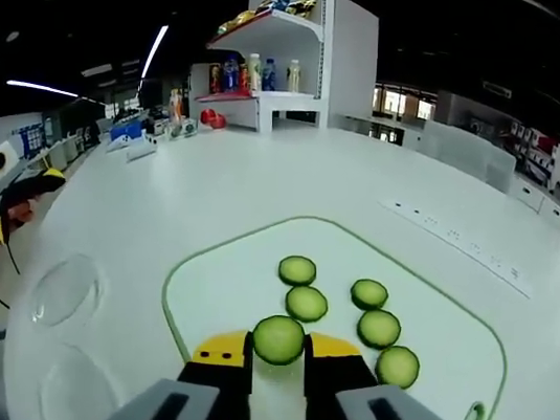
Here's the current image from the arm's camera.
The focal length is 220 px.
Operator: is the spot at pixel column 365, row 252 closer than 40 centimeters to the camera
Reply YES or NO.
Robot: YES
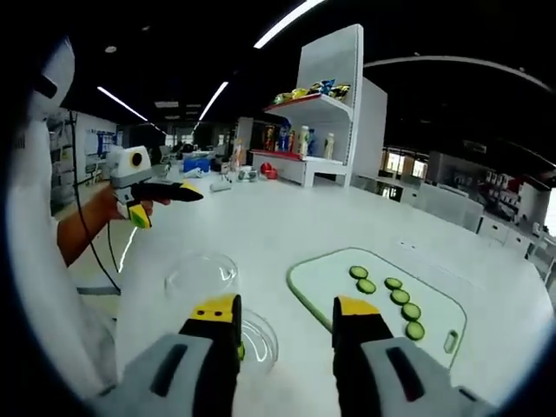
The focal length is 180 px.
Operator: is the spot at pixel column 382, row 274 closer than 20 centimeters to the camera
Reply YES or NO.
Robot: NO
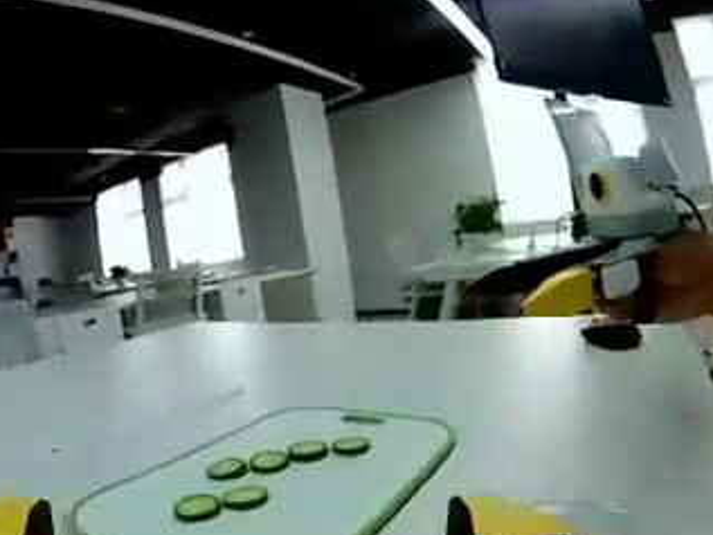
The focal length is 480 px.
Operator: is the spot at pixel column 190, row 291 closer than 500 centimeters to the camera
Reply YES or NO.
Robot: YES
